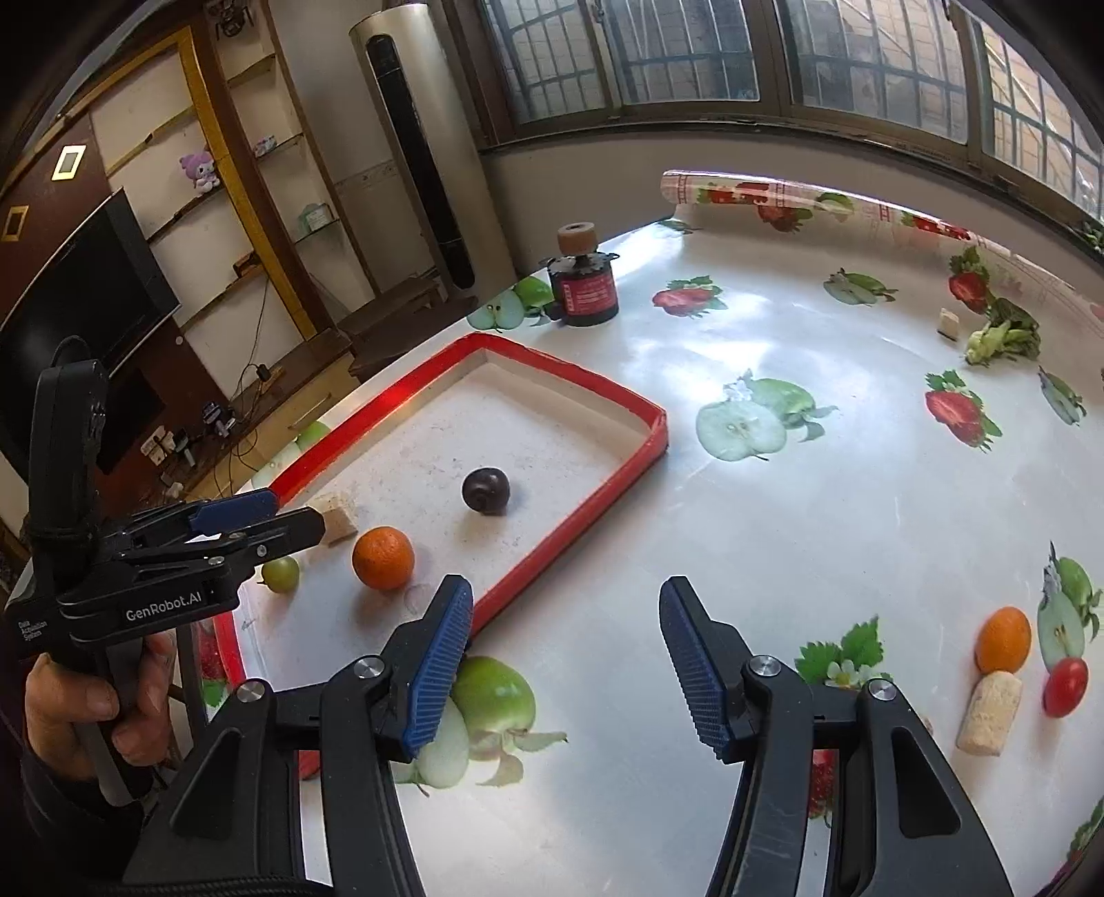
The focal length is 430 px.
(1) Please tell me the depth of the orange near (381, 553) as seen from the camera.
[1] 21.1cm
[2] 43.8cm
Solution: 1
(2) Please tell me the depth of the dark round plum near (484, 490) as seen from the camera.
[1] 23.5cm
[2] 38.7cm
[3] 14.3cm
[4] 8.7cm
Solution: 1
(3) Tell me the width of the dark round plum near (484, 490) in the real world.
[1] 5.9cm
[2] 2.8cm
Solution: 2
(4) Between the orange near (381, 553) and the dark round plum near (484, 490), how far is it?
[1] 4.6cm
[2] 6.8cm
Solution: 2
